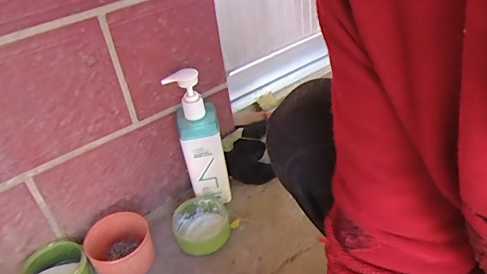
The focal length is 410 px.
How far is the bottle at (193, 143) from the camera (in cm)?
74.8
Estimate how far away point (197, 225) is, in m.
0.724
